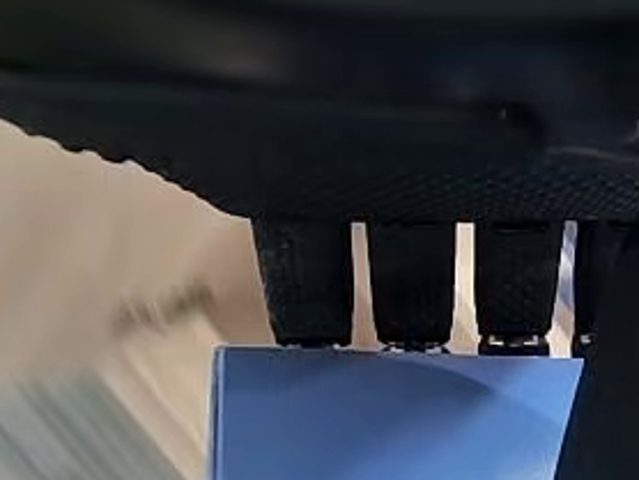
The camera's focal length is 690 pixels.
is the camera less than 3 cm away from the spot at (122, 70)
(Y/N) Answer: N
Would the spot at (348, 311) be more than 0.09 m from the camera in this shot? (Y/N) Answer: Y
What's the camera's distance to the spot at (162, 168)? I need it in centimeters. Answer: 7.7 cm
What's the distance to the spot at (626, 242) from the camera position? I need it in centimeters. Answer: 6.3 cm
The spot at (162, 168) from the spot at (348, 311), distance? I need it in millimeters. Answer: 67 mm
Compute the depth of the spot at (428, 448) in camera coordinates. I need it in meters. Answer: 0.097 m
